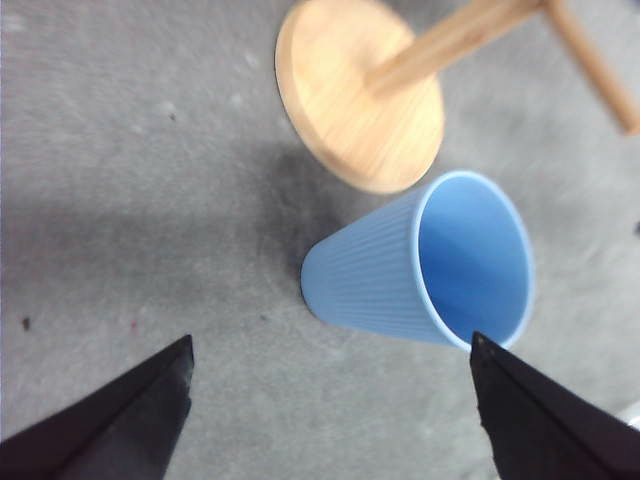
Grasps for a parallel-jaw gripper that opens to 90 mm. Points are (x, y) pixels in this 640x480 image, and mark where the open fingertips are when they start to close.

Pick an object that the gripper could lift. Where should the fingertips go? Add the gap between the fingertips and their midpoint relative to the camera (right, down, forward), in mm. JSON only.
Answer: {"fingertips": [[413, 180], [451, 354]], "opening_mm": 90, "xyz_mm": [50, 14, 231]}

